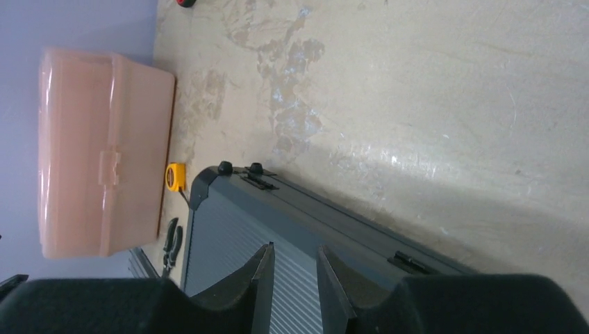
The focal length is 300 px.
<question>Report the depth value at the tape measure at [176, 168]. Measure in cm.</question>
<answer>roughly 59.0 cm</answer>
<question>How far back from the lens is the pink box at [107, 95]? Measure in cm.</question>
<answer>roughly 55.1 cm</answer>
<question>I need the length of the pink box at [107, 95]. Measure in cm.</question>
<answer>roughly 41.1 cm</answer>
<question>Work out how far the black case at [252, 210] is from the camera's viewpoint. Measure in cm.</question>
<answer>roughly 26.0 cm</answer>
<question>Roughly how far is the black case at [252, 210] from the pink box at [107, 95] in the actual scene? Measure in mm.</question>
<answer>roughly 462 mm</answer>
